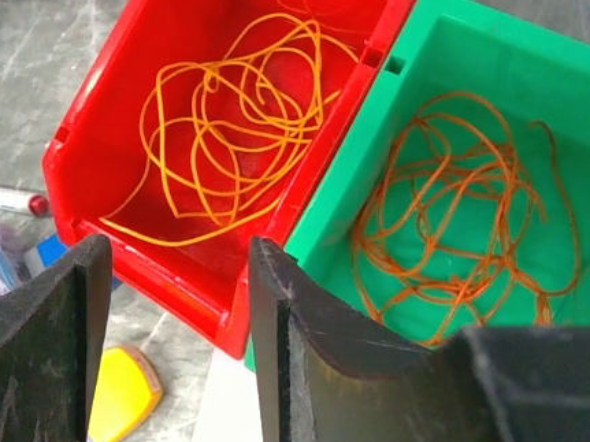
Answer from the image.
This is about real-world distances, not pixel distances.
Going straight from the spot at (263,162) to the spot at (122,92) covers 85 millimetres.
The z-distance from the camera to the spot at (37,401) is 80 millimetres.
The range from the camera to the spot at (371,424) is 51 millimetres.
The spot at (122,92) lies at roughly 280 millimetres from the camera.
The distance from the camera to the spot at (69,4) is 361 millimetres.
